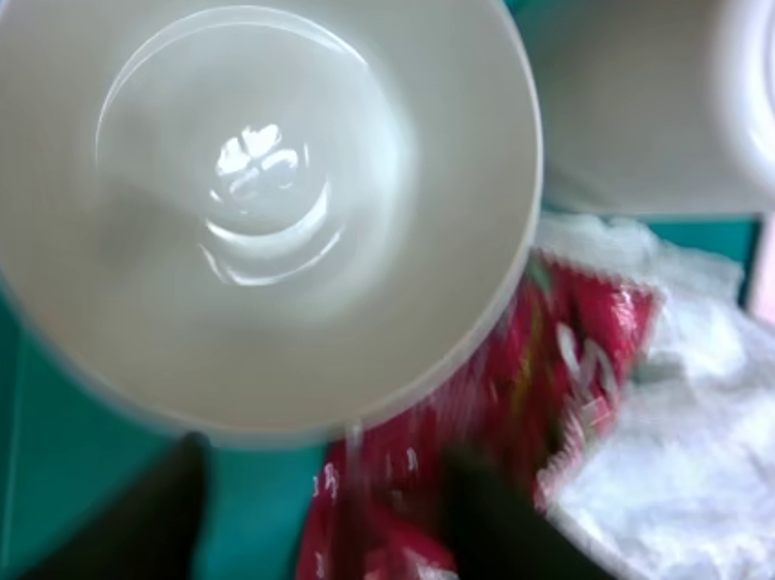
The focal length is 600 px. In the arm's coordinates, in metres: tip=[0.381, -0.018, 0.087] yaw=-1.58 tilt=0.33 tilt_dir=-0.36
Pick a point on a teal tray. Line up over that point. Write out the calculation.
Teal tray: pixel (37, 452)
Where the gripper would land: (289, 315)
Gap right in the picture: about -0.079 m
Gap up in the picture: about -0.043 m
Picture right, in the arm's axes = (cos(yaw), sin(yaw)) = (cos(-1.58), sin(-1.58)) = (-0.009, -1.000)
Picture up, in the arm's axes = (-sin(yaw), cos(yaw)) = (1.000, -0.009)
Move = gap right * picture right + gap up * picture up = -0.079 * (-0.009, -1.000) + (-0.043) * (1.000, -0.009) = (-0.042, 0.079) m
Goal = tip + move = (0.381, -0.018) + (-0.042, 0.079) = (0.339, 0.061) m
Length of the move = sqrt((-0.042)^2 + 0.079^2) = 0.089 m
Lined up already (within 0.02 m)? 0.089 >= 0.02, so no
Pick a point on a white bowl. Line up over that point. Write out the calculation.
White bowl: pixel (254, 148)
Where the gripper would land: (289, 315)
Gap right in the picture: about -0.010 m
Gap up in the picture: about 0.051 m
Picture right, in the arm's axes = (cos(yaw), sin(yaw)) = (cos(-1.58), sin(-1.58)) = (-0.009, -1.000)
Picture up, in the arm's axes = (-sin(yaw), cos(yaw)) = (1.000, -0.009)
Move = gap right * picture right + gap up * picture up = -0.010 * (-0.009, -1.000) + 0.051 * (1.000, -0.009) = (0.051, 0.010) m
Goal = tip + move = (0.381, -0.018) + (0.051, 0.010) = (0.432, -0.008) m
Length of the move = sqrt(0.051^2 + 0.010^2) = 0.052 m
Lined up already (within 0.02 m)? 0.052 >= 0.02, so no
